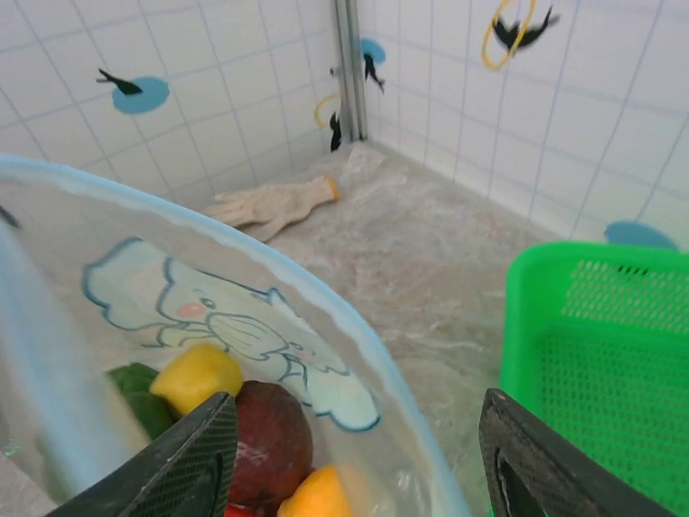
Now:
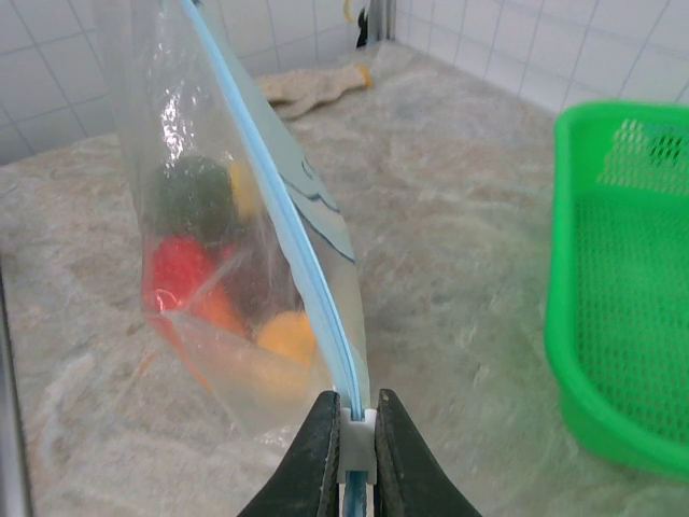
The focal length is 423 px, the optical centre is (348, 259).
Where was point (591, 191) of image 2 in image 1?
[557, 324]
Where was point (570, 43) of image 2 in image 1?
[529, 157]
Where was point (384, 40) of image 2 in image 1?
[357, 141]
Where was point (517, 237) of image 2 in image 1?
[480, 386]
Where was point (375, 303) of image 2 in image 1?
hidden
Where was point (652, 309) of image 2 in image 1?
[622, 480]
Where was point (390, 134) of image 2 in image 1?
[356, 257]
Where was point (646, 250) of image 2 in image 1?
[614, 400]
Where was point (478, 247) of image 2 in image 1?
[440, 400]
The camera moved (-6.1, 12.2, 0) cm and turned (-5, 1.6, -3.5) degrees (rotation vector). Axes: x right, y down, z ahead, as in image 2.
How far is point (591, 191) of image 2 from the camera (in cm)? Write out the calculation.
Same point in image 1: (557, 324)
Lens distortion: small
Without the rotation = (557, 324) rotated by (5, -1.6, 3.5) degrees = (537, 298)
Shift in y = 298 - 191 = 107 px
Pixels from centre = 298 - 259 = 39 px
Depth = (focal length × move down - pixels from centre × move ahead) / shift = (423 × 12.2 - 39 × 0) / 107 = (5160.6 - 0) / 107 = 5160.6 / 107 = 48.2 cm
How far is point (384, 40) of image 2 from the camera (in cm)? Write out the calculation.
Same point in image 1: (357, 141)
Lens distortion: small
Without the rotation = (357, 141) rotated by (5, -1.6, 3.5) degrees = (354, 101)
Shift in y = 101 - 40 = 61 px
Pixels from centre = 101 - 259 = -158 px
Depth = (focal length × move down - pixels from centre × move ahead) / shift = (423 × 12.2 - (-158) × 0) / 61 = (5160.6 - 0) / 61 = 5160.6 / 61 = 84.6 cm
